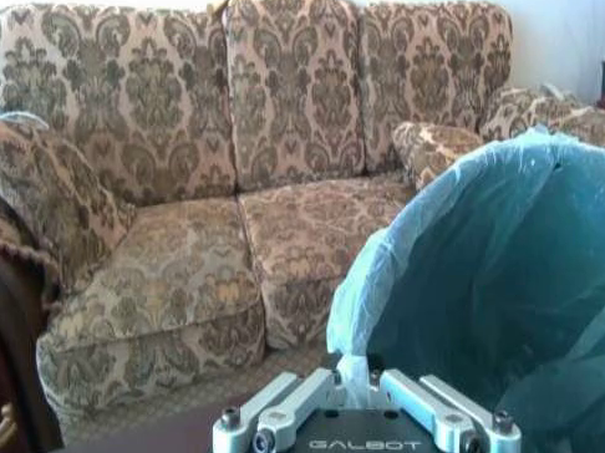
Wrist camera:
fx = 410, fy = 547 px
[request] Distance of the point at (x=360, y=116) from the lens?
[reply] Its depth is about 169.1 centimeters.
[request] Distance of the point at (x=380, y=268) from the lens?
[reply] Its depth is about 21.5 centimeters.
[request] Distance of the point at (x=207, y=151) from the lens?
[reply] Its depth is about 155.2 centimeters.
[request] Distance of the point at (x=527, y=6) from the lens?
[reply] Its depth is about 210.6 centimeters.
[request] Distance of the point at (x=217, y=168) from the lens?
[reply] Its depth is about 156.8 centimeters.
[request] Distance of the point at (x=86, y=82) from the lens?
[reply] Its depth is about 142.2 centimeters.
